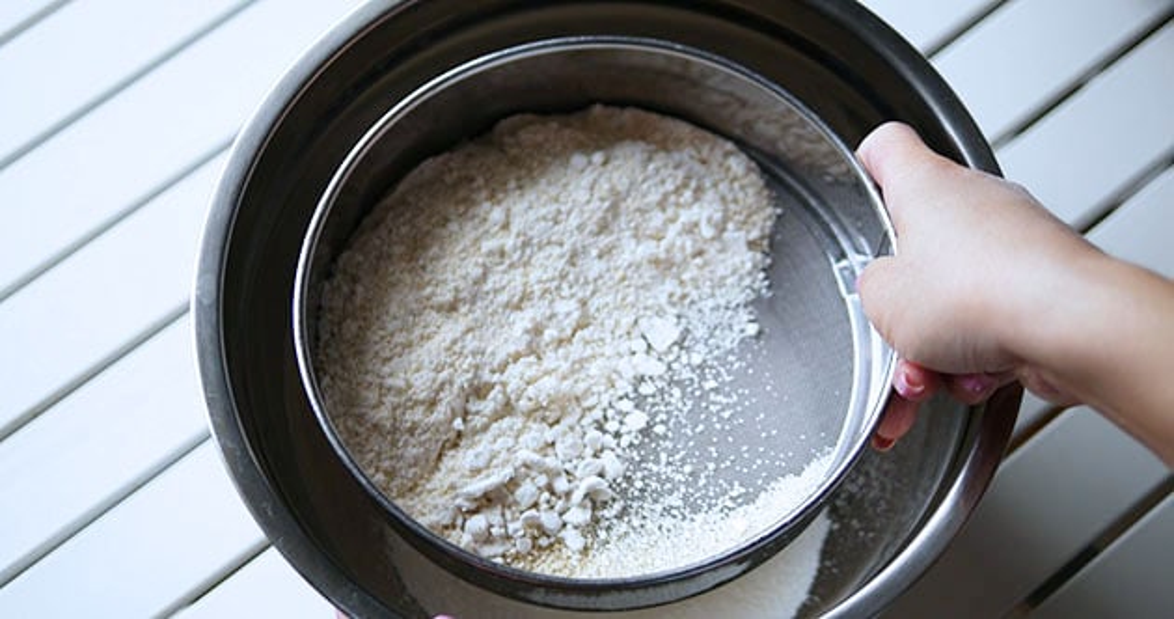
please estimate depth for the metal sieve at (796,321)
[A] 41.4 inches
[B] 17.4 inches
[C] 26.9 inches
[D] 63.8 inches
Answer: C
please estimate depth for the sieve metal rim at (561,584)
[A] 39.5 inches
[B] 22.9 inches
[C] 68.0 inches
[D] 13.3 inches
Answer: B
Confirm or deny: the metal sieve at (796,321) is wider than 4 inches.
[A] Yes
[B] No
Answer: A
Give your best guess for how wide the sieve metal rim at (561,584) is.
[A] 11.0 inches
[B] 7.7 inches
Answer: B
